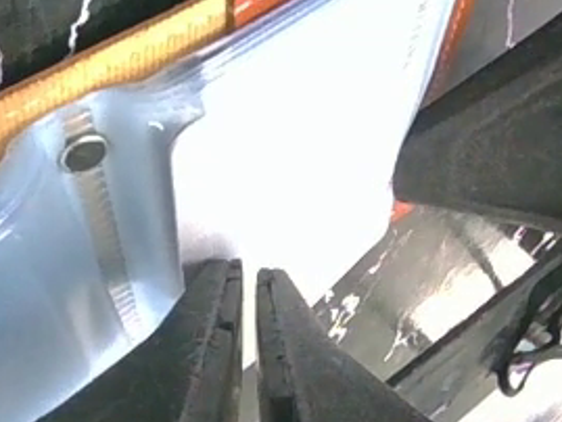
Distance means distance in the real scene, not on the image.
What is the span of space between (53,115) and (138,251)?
3.1 cm

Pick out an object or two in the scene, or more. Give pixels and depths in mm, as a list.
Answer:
- holder (15, 111): 103 mm

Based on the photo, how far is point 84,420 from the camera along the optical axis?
0.271 feet

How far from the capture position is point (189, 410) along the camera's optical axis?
8.8 centimetres

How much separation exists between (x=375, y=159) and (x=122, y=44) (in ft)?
0.244

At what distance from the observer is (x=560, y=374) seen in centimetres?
54.8

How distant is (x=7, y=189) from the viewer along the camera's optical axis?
4.07 inches

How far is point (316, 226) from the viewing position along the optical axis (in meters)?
0.173

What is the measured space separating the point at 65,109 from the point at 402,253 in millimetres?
161

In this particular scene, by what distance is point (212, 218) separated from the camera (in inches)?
5.48

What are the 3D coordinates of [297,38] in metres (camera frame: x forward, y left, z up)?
(0.125, -0.002, 0.024)

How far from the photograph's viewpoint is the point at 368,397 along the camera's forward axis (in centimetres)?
9.0

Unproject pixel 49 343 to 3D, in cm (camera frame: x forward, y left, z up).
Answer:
(12.7, 3.3, -1.8)

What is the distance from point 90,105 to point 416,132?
0.086m

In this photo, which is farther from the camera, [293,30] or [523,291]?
[523,291]

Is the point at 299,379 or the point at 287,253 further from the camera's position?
the point at 287,253

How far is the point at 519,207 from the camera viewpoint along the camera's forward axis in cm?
18.1

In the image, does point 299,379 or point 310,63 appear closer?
point 299,379
